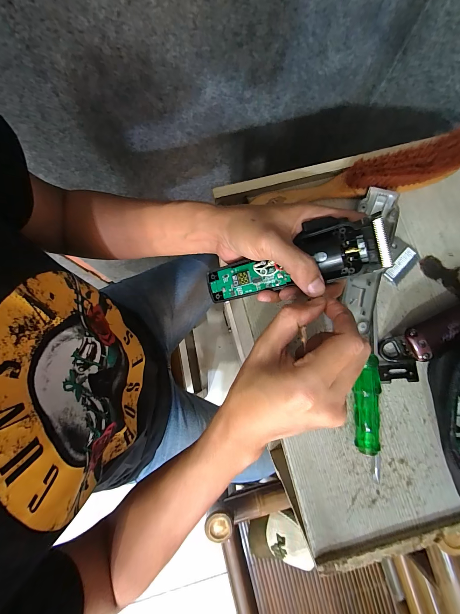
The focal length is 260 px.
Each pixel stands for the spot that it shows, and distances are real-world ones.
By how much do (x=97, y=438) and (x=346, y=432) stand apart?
0.859 ft

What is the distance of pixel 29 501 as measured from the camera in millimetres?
201

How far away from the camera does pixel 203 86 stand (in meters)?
0.41

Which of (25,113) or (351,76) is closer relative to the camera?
(25,113)

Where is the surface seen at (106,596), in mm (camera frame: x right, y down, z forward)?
(-123, 288, 263)

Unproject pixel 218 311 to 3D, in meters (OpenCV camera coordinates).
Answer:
(-0.049, 0.021, 1.175)

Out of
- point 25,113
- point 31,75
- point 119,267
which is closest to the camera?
point 31,75

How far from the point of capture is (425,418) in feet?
0.87

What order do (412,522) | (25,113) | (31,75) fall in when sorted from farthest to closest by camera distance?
(25,113)
(31,75)
(412,522)

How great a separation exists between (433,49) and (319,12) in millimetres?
159

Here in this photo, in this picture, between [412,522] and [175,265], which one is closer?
[412,522]

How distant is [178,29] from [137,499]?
564 millimetres

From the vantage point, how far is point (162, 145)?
497 mm

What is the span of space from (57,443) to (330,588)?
2.895 feet

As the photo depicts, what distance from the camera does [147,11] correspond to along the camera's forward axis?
0.31m

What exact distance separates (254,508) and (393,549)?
50.9 cm

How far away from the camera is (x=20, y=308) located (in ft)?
0.71

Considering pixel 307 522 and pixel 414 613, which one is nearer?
pixel 307 522

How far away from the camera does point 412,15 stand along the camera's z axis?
36.7cm

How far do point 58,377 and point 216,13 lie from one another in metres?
0.46

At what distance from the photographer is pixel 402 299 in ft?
0.94

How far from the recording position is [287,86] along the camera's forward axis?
1.487 ft

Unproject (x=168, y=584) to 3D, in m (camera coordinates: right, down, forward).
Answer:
(-0.237, 1.063, 1.013)
